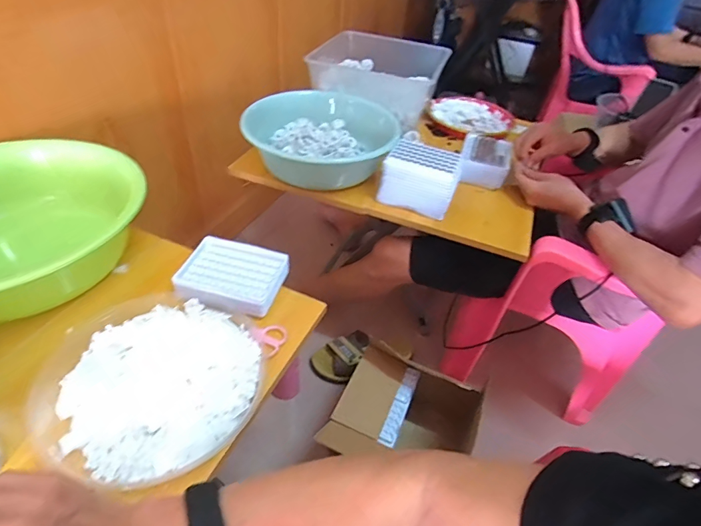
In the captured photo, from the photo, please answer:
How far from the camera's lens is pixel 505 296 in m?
0.86

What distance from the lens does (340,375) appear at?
1.05 meters

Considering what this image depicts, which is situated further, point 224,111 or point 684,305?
point 224,111

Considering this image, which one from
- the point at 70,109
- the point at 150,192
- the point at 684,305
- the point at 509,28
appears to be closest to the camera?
the point at 684,305

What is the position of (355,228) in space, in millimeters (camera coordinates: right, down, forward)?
(18, -116, 1412)

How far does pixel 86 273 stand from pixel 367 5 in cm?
144.9

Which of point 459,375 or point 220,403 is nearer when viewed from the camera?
point 220,403

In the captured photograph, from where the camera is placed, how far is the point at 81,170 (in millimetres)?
632

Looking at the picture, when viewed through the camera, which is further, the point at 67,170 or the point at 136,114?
the point at 136,114

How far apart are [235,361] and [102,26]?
0.74m

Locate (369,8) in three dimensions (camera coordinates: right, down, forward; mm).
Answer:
(72, -978, 1609)

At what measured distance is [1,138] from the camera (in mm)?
686

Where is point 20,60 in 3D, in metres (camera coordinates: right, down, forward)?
(-0.545, -0.335, 0.690)

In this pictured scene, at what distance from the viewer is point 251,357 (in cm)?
48.2

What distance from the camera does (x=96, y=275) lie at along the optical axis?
2.131 ft

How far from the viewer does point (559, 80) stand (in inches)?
66.50

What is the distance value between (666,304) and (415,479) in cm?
53.6

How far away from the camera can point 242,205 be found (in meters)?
1.29

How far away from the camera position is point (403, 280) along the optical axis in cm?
92.4

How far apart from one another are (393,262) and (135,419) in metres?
0.59

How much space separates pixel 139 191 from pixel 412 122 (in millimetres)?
598

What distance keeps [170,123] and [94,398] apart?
0.77 m

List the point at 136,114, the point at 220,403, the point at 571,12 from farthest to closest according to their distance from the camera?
the point at 571,12 > the point at 136,114 > the point at 220,403
